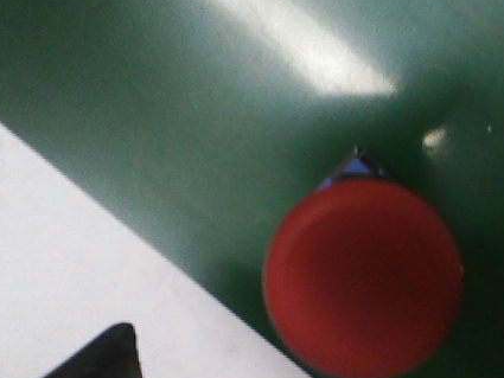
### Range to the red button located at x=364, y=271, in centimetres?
11.0 centimetres.

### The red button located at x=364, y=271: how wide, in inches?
1.5 inches.

